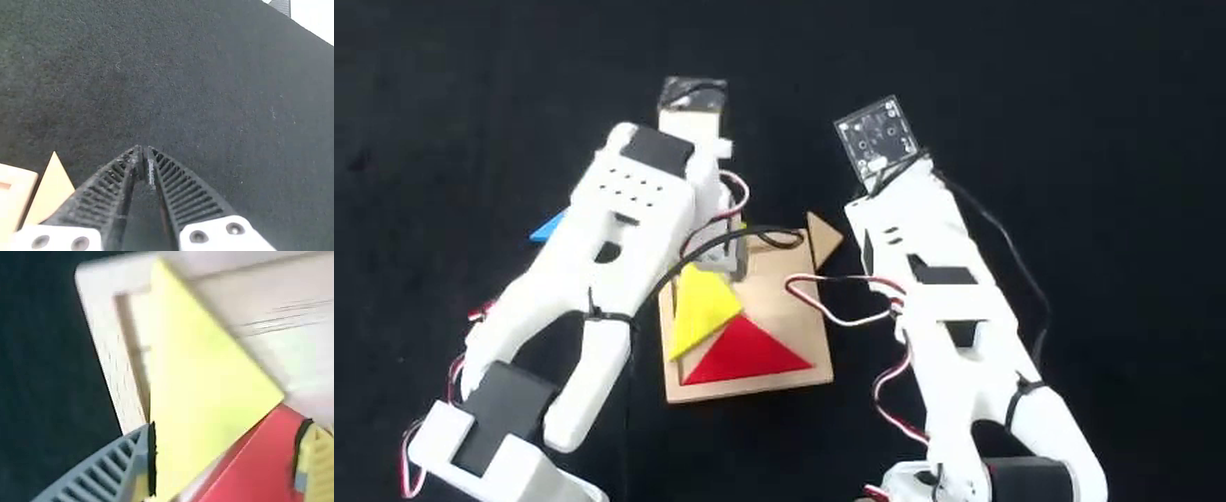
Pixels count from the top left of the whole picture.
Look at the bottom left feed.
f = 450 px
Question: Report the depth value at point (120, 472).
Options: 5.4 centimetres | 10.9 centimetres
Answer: 10.9 centimetres

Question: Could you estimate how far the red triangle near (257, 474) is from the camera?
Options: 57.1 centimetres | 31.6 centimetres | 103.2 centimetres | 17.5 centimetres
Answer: 17.5 centimetres

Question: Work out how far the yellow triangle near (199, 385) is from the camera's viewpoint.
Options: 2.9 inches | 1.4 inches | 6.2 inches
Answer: 6.2 inches

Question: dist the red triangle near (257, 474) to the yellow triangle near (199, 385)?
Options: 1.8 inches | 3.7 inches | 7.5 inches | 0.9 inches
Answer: 1.8 inches

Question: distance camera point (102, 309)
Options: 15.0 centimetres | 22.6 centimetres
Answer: 15.0 centimetres

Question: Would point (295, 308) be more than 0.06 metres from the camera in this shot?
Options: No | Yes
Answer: Yes

